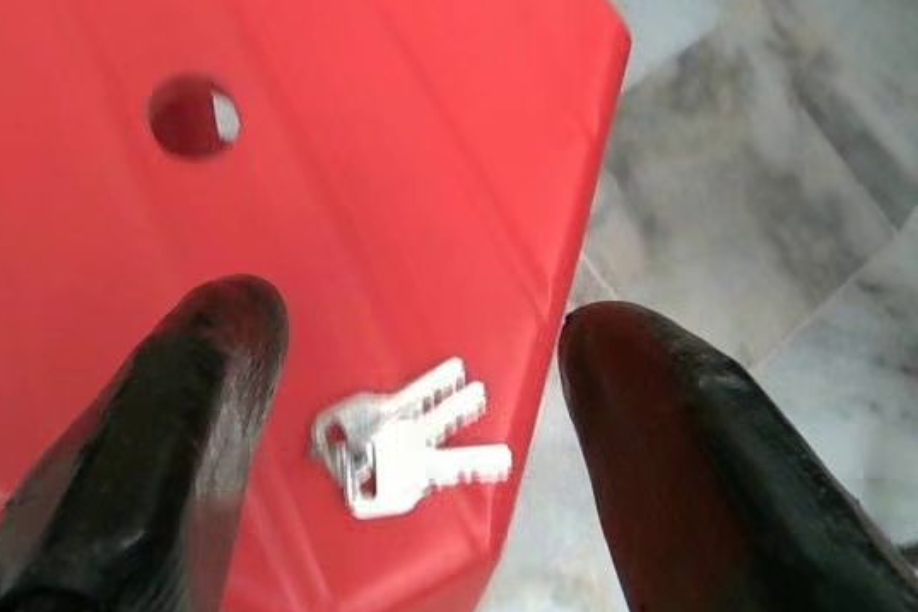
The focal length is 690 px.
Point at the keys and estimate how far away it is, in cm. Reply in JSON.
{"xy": [406, 438], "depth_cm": 18.9}
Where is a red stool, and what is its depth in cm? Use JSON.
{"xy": [82, 269], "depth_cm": 21.0}
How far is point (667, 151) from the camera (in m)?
0.748
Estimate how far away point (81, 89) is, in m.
0.231
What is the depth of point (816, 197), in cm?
74.7
